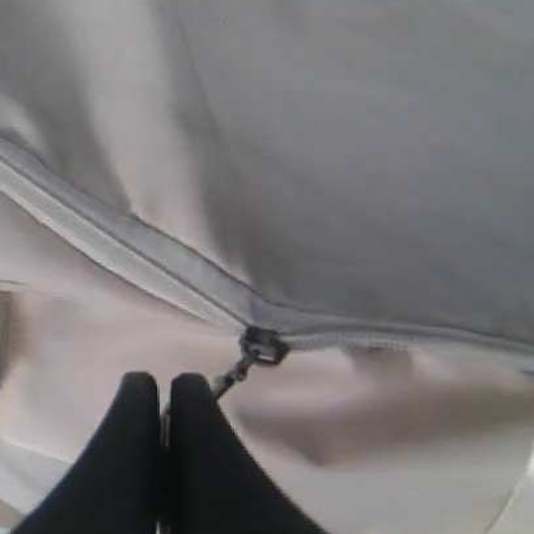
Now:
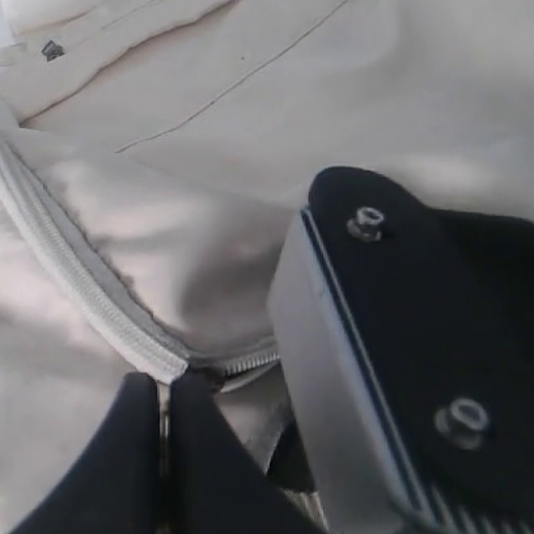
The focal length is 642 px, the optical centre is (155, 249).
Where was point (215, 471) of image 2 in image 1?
on the gripper
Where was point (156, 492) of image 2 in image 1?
on the gripper
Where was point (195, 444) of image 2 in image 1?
on the gripper
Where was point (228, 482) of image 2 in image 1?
on the gripper
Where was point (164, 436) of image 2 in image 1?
on the gripper
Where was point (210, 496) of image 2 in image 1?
on the gripper
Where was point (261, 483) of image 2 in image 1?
on the gripper
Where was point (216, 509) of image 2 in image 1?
on the gripper
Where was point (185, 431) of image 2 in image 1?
on the gripper
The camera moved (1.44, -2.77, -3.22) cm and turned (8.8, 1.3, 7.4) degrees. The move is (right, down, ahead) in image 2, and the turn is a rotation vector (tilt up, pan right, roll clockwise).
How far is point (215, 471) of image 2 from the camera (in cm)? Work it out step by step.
Same point in image 1: it moves with the camera, so can't triangulate
Estimated depth ≈ 8.3 cm
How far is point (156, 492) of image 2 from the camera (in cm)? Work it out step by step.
Same point in image 1: it moves with the camera, so can't triangulate
Estimated depth ≈ 9.5 cm
